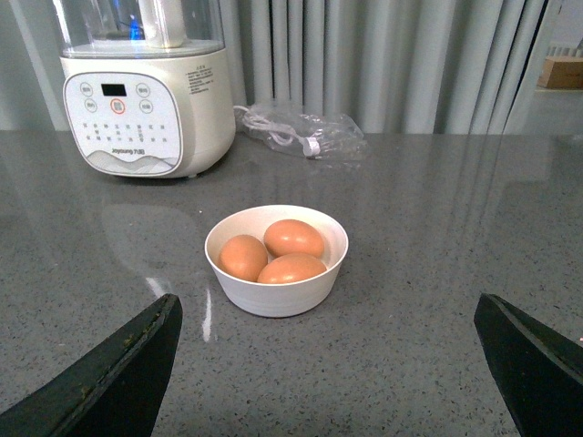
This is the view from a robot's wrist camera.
what's the gap in depth from the round white bowl at (276, 292) to the spot at (447, 288)
Measure in cm. A rough figure will do. Write numbers in words.
Six centimetres
Tell me the distance between the spot at (95, 246) and the spot at (240, 254). Measure in cm. A rough figure will do. Write numbers in words.
Eighteen centimetres
Check if the spot at (378, 151) is closer to camera than the spot at (251, 350).
No
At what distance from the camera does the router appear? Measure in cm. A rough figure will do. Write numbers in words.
Not visible
